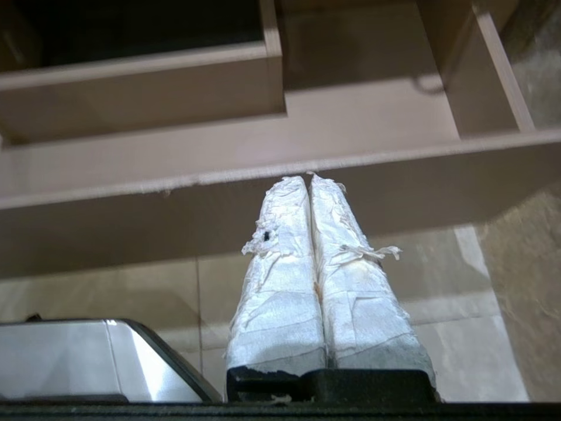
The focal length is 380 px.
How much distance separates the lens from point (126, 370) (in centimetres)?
46.3

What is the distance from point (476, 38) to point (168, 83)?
38.9 centimetres

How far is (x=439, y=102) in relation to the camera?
0.569 metres

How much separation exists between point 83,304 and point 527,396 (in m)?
0.842

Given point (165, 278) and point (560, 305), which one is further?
point (165, 278)

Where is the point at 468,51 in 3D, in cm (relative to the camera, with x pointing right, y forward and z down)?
(24.5, 49.2, -20.8)

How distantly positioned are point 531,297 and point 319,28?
1.834 ft

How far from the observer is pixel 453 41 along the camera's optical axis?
0.524 meters

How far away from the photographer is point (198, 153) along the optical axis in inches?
21.20

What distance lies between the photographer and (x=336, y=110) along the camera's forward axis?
1.875 feet

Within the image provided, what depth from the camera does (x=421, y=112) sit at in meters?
0.566

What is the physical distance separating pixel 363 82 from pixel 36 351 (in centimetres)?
59.0

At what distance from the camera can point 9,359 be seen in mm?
465

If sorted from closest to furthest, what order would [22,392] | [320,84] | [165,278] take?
1. [22,392]
2. [320,84]
3. [165,278]

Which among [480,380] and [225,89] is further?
[480,380]

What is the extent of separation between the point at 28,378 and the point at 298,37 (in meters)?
0.617

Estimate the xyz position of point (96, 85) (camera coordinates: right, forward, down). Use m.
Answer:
(-0.229, 0.460, -0.156)

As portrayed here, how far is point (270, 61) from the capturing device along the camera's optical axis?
18.43 inches

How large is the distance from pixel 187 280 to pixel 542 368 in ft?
2.089

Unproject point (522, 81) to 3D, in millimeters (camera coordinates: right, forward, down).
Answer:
(365, 570, -195)

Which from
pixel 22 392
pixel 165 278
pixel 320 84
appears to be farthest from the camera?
pixel 165 278

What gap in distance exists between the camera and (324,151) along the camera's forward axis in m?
0.558
